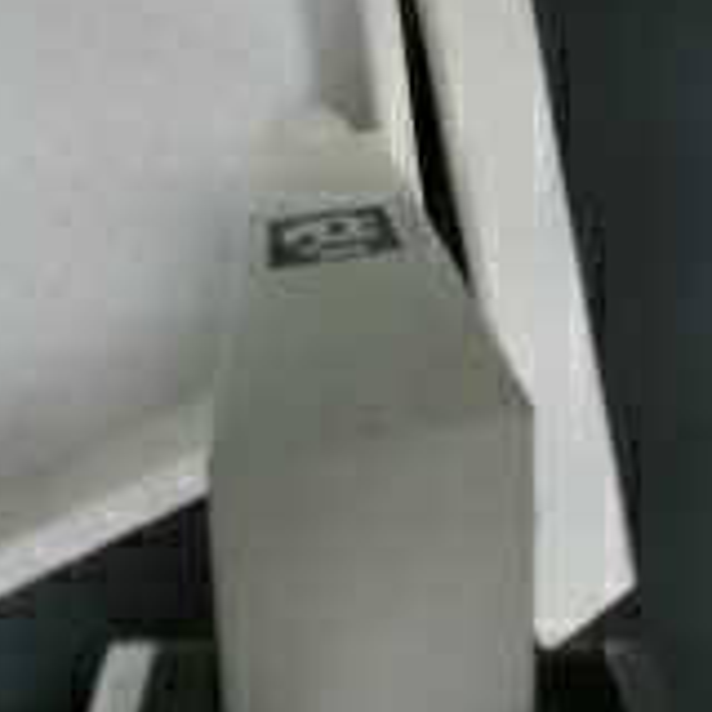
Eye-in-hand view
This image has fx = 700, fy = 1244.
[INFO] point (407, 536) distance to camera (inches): 3
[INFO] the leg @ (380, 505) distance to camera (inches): 3
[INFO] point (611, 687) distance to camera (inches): 3
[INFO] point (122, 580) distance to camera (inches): 8
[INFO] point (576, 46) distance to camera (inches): 7
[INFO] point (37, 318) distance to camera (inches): 7
